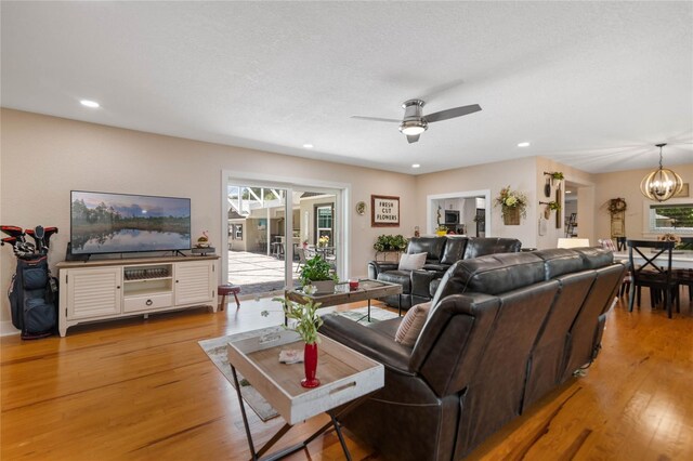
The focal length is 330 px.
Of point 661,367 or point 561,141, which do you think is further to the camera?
point 561,141

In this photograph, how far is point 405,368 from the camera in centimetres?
155

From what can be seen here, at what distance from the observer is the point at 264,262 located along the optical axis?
20.5ft

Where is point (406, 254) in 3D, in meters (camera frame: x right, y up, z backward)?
(1.01, -0.41, -5.64)

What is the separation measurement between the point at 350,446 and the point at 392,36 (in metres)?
2.59

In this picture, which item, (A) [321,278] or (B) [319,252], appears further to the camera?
(B) [319,252]

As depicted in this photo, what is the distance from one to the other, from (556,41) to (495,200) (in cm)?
444

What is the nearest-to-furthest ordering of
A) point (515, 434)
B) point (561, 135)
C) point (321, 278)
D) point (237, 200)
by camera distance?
point (515, 434)
point (321, 278)
point (561, 135)
point (237, 200)

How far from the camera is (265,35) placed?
229cm

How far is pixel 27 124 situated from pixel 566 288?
17.7 feet

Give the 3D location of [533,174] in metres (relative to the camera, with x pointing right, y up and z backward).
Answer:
(3.28, 0.98, -5.89)

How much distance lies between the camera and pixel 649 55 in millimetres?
2516

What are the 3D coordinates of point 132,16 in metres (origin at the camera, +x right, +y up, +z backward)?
(-1.34, 1.34, -2.10)

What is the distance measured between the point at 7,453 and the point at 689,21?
15.5 ft

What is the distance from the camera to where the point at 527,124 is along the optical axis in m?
4.20

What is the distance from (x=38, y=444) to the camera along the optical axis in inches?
74.9

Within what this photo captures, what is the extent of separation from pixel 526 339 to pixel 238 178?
4.78 meters

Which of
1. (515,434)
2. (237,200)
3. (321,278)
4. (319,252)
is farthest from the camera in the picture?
(319,252)

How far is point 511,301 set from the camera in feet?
4.79

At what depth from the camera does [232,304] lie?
16.9ft

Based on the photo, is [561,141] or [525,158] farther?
[525,158]

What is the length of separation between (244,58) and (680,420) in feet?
12.8

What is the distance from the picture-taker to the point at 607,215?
7.79 m
